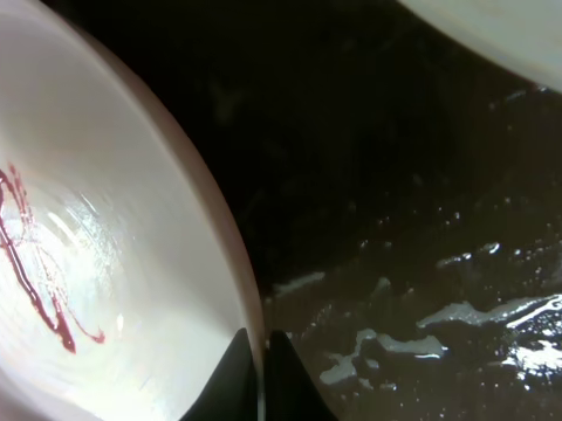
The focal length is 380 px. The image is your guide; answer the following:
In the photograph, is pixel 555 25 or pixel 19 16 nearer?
pixel 555 25

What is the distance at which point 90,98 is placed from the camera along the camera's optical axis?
0.314ft

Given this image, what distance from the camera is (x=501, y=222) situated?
0.080 m

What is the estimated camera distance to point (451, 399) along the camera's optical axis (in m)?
0.102

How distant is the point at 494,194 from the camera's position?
0.258 feet

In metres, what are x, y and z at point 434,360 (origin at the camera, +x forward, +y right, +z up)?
(0.099, 0.039, -0.039)

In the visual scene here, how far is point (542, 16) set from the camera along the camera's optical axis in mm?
65

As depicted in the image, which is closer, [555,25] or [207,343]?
[555,25]

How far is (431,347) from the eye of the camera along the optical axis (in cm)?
9.8

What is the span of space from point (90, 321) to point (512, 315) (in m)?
0.121

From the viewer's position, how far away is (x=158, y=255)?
105 mm

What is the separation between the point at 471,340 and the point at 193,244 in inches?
2.85

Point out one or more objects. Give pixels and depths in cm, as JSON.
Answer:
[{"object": "wet tray floor", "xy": [451, 176], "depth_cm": 8.0}]

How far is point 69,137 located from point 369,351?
102 mm

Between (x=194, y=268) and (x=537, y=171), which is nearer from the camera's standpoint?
(x=537, y=171)

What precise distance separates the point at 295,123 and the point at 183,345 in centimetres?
7.3

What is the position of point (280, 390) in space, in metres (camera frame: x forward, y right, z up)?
(0.064, 0.000, -0.030)

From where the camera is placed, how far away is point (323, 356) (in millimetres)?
113
